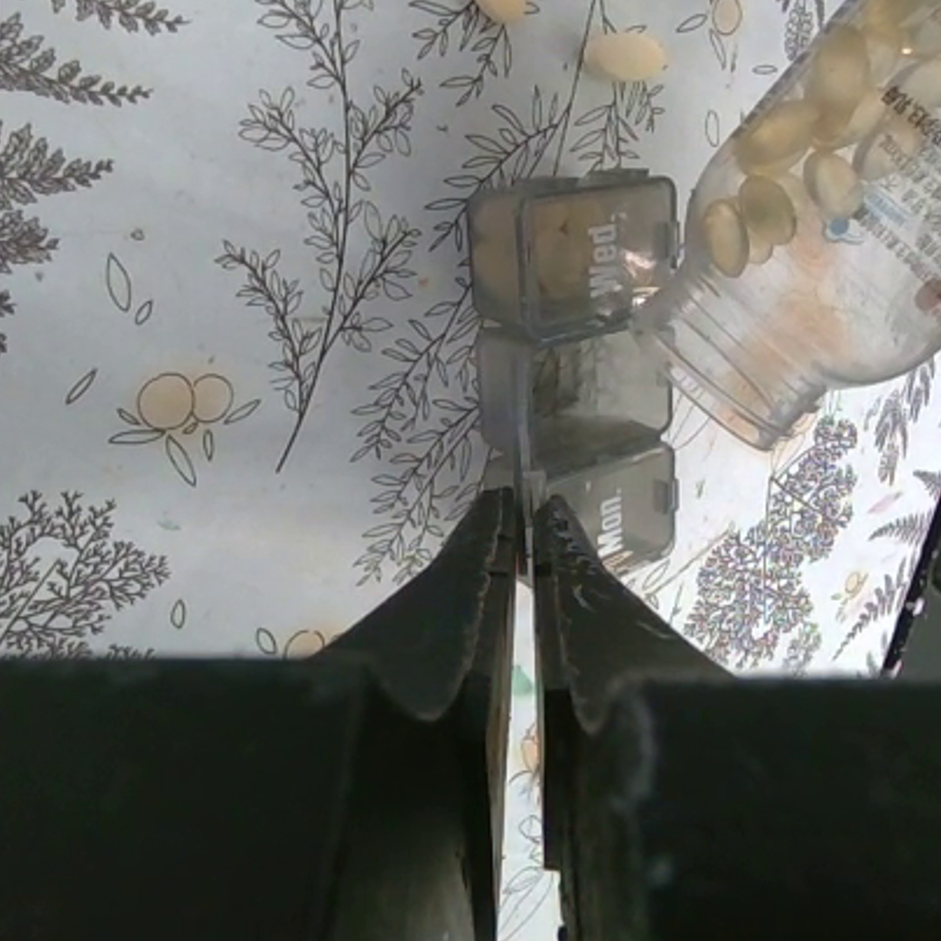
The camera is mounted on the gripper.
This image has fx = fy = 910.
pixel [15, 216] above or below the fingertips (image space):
above
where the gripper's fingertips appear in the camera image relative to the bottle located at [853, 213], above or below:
below
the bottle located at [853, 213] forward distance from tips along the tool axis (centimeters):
2.9
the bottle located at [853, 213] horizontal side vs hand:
right
